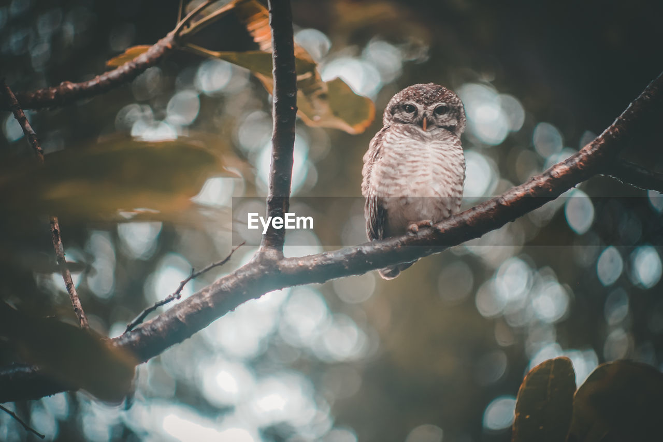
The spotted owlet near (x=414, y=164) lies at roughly 46.6 cm from the camera.
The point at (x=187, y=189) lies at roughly 15.0 cm from the camera.
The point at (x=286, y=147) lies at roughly 32.4 cm from the camera.
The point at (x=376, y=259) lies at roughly 33.1 cm from the camera.
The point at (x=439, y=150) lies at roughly 48.2 cm from the camera.
